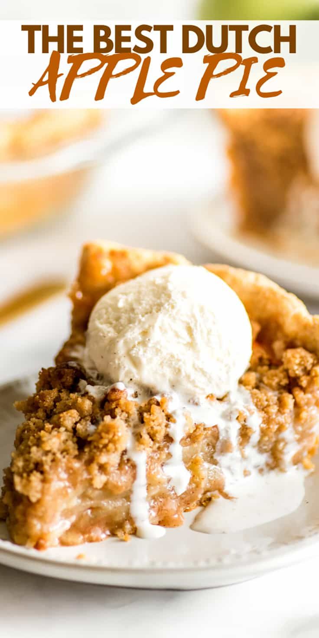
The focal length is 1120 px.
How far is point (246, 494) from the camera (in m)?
0.356
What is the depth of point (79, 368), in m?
0.368
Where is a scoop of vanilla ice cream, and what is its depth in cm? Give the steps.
Position in the image: (171, 333)
Edge pixels: (88, 328), (251, 336)
Apparent span = sqrt((251 - 88)**2 + (336 - 328)**2) = 163 px
True span ~ 5.3 cm
Depth = focal length * true span / apparent span = 1120 * 5.3 / 163 = 36.4 cm
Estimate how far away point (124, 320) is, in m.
0.367
